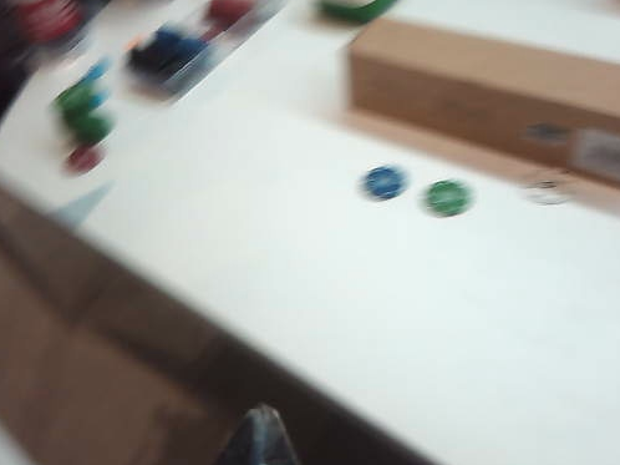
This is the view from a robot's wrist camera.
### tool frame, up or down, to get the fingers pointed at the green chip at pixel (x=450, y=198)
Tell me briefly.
Move the gripper down.

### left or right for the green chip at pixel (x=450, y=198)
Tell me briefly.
It's right for the green chip at pixel (x=450, y=198).

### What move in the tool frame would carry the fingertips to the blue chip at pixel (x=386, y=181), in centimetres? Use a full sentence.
The gripper should go 6.4 cm to the right, 16.3 cm down and 36.6 cm forward.

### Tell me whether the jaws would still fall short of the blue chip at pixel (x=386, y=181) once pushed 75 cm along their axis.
no

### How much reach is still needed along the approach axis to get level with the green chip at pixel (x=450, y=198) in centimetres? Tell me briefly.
That'd be 33.8 cm.

